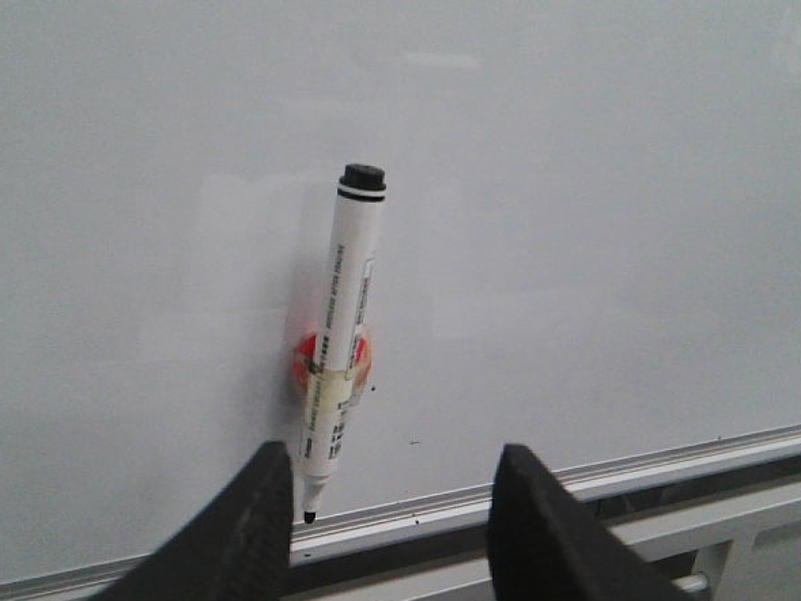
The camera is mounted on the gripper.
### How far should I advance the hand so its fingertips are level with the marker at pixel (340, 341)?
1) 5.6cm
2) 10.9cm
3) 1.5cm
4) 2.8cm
2)

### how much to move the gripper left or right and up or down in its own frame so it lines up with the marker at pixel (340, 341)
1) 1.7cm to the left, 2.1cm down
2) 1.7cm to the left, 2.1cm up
1)

